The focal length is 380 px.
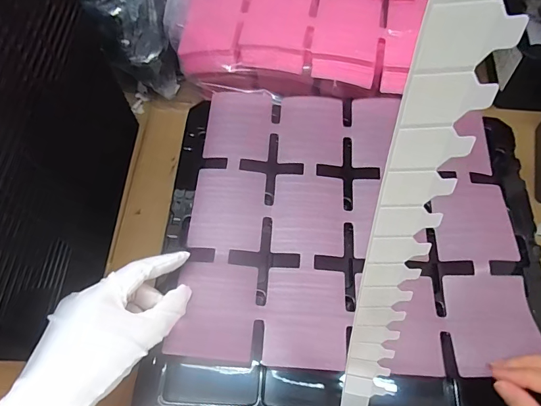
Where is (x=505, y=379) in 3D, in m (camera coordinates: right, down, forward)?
(0.179, 0.134, 0.277)

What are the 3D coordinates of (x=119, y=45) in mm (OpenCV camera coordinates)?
(-190, -196, 508)

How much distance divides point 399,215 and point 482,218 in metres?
0.26

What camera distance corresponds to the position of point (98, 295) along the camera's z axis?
284 millimetres

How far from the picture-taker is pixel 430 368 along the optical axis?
313 mm

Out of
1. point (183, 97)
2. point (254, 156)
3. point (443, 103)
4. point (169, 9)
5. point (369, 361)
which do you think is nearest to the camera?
point (443, 103)

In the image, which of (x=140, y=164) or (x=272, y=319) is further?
(x=140, y=164)

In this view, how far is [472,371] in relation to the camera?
0.31m

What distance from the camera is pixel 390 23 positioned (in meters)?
0.45

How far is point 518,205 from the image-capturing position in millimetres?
399

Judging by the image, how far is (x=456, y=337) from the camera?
325mm

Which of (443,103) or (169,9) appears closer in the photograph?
(443,103)

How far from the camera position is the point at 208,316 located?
0.33 meters

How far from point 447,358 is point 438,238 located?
0.380 feet

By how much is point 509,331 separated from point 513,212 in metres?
0.14

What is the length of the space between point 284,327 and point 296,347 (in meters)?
0.02

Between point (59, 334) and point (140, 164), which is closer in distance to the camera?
point (59, 334)

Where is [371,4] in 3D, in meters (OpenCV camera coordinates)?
(0.117, -0.229, 0.464)

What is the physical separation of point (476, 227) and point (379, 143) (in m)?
0.13

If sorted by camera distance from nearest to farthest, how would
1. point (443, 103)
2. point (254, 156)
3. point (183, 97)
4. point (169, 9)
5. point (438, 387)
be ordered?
point (443, 103)
point (438, 387)
point (254, 156)
point (169, 9)
point (183, 97)

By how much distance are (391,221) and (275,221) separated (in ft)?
0.73

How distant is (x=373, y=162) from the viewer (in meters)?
0.42

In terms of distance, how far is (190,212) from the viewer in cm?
39.2
